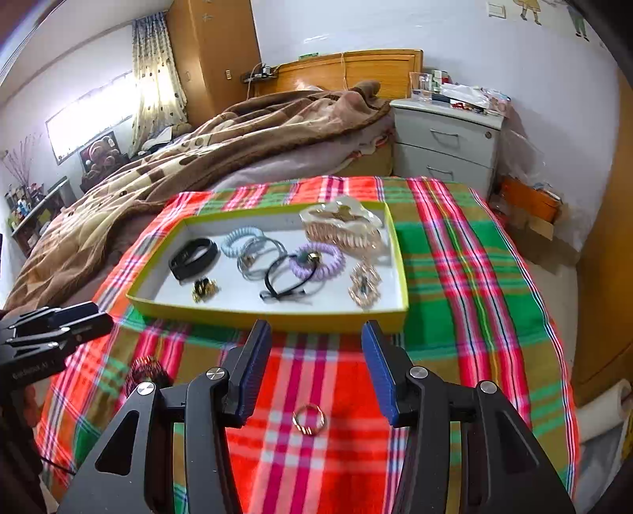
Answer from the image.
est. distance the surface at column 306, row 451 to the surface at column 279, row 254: 19.3 centimeters.
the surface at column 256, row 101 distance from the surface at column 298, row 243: 134.7 centimeters.
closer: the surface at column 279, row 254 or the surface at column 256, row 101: The surface at column 279, row 254.
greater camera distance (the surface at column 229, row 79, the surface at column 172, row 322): The surface at column 229, row 79.
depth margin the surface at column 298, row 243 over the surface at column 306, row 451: 15.0 centimeters.
